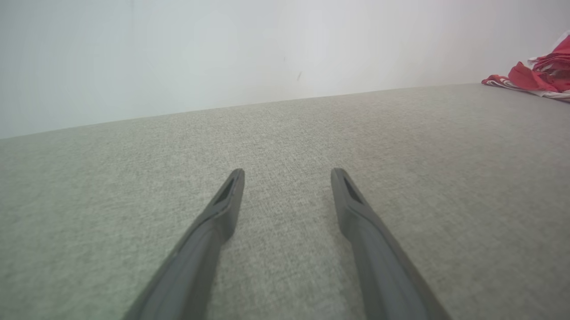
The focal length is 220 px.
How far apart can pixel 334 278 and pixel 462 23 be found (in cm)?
76.2

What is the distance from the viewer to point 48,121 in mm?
336

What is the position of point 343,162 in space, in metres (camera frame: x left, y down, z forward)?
(-0.037, -0.005, 0.139)

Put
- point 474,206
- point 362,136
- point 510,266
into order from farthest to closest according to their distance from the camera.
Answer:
point 362,136 → point 474,206 → point 510,266

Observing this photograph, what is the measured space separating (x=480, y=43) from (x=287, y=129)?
2.508 feet

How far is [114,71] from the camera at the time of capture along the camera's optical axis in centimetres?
33.8

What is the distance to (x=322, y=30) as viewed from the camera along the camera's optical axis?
42.3 centimetres

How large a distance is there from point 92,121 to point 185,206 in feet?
1.304

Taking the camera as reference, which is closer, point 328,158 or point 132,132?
point 328,158

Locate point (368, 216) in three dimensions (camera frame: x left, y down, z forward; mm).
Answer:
(-30, 17, 78)

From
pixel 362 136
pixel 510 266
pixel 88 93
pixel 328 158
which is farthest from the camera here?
pixel 88 93

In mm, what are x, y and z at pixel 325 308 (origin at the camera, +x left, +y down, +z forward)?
(-13, 46, 70)

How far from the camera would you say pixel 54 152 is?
15.4 centimetres

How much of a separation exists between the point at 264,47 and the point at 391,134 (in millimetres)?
329

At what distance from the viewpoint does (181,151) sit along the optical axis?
0.150 m

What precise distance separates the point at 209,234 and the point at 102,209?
0.073 meters

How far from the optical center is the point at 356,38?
1.493ft

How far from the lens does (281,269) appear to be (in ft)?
0.263

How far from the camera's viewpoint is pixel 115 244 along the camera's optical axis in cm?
8.8

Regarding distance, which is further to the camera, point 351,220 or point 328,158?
point 328,158

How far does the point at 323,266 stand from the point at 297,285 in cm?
1.3

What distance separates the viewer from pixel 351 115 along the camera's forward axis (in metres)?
0.215
